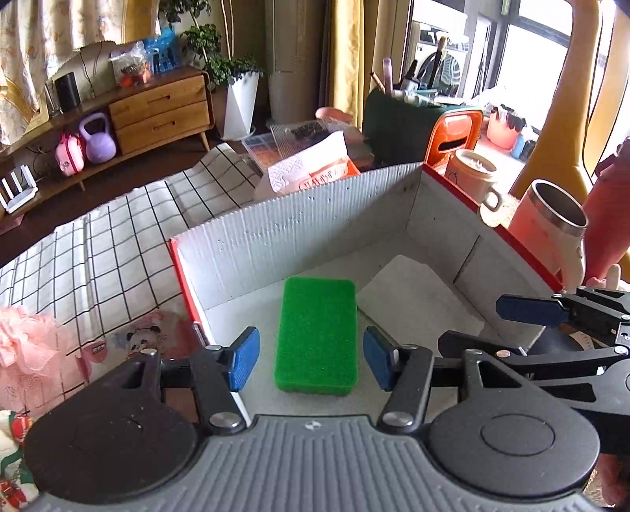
Please report the distance between the lens and the white folded cloth @ (x=417, y=299). Use centimetres. Leave out the unit.
Answer:
28.6
Taking depth into account, what's the distance between the white-and-orange tissue pack @ (x=311, y=169) and the green rectangular sponge @ (x=317, y=335), in centimetres? Leave out the unit.
Answer:
18.5
How far does the camera sit from the white-and-orange tissue pack @ (x=311, y=169), in centimetres? Leave out the unit.
Answer:
32.6
